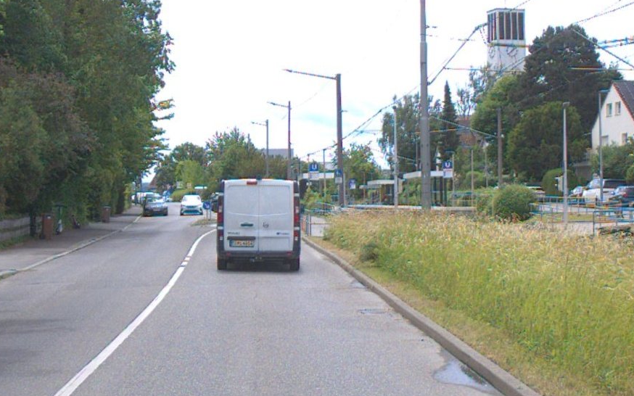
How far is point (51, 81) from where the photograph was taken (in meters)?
38.8

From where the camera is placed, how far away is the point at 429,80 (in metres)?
40.7

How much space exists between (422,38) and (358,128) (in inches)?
1387

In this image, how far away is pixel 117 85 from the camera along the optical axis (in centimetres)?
4924

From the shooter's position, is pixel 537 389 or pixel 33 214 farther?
pixel 33 214

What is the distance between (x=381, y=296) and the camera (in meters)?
18.8

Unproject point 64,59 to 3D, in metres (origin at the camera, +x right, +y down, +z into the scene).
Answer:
(-9.91, -5.18, 45.68)

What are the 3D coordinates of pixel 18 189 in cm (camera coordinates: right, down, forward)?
(-1031, -28, 4014)

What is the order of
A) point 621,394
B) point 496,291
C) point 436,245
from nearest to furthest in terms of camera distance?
point 621,394 → point 496,291 → point 436,245

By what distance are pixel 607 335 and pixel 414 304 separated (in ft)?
22.1

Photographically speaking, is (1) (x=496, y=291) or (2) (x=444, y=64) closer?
(1) (x=496, y=291)

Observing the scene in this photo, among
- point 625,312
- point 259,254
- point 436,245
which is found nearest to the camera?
point 625,312

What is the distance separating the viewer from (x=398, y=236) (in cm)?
2297

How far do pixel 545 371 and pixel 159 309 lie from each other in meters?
7.79

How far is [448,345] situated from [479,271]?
137 inches

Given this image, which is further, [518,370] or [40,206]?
[40,206]

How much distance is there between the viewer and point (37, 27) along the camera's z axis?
4293 cm

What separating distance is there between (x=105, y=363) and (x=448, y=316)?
4877mm

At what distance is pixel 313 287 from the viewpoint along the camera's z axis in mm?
20767

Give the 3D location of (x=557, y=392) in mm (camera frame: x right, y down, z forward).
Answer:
(1792, 1382, 8781)

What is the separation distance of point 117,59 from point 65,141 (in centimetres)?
1174

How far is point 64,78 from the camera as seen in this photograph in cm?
4208

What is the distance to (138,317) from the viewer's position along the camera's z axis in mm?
15166
